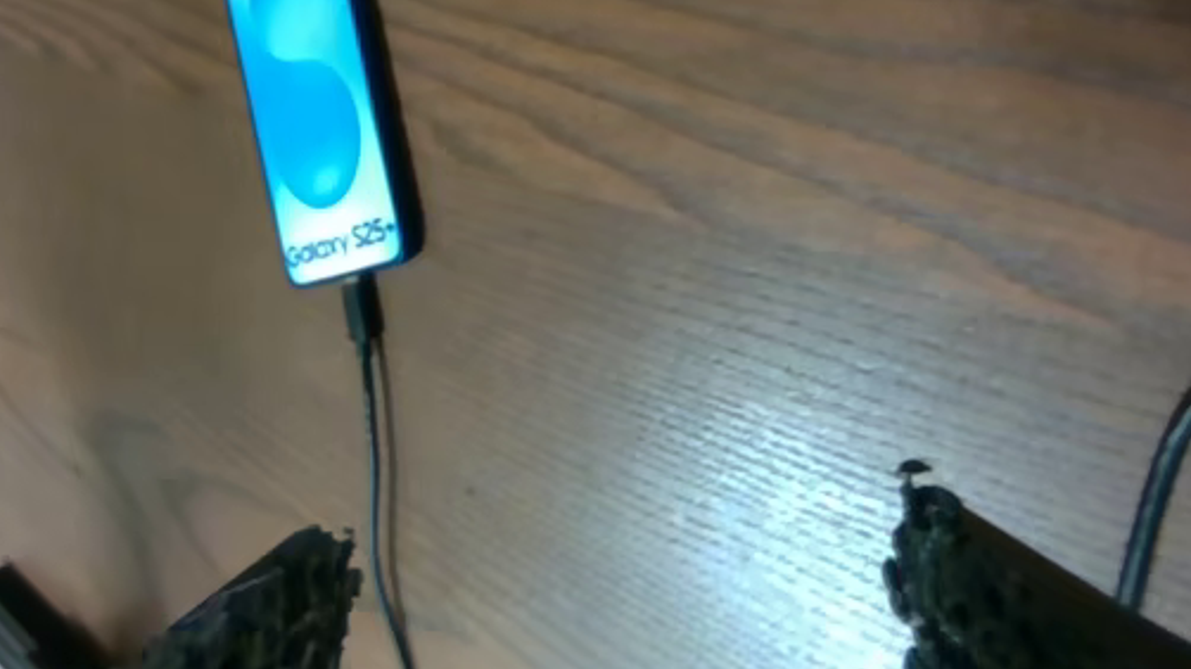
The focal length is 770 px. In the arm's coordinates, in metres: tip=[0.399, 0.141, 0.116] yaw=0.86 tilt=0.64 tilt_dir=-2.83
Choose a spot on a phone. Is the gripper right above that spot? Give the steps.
Phone: at (330, 141)
Where the gripper would land: (853, 387)
Error right in the image ≈ -0.189 m
Error up in the image ≈ 0.071 m
Image right, in the arm's axes = (cos(yaw), sin(yaw)) = (cos(0.86), sin(0.86)) = (0.652, 0.758)
Image up, in the arm's axes = (-sin(yaw), cos(yaw)) = (-0.758, 0.652)
Move = error right × image right + error up × image up = -0.189 × (0.652, 0.758) + 0.071 × (-0.758, 0.652) = (-0.177, -0.097) m
Target = tip + move = (0.399, 0.141) + (-0.177, -0.097) = (0.222, 0.044) m
Length of the move = √((-0.177)² + (-0.097)²) = 0.202 m
Lined up (within 0.02 m)? 0.202 ≥ 0.02, so no
